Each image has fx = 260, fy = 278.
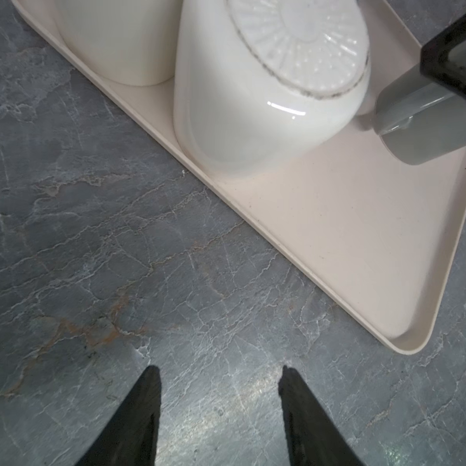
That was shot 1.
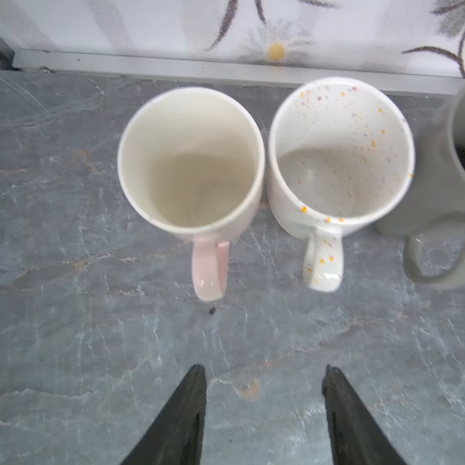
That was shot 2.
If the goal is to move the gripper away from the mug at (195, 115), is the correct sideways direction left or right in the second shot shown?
Right

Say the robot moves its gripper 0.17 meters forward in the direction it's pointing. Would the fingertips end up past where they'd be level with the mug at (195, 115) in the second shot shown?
Yes

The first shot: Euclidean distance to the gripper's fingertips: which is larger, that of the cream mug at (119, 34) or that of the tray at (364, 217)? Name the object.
The tray

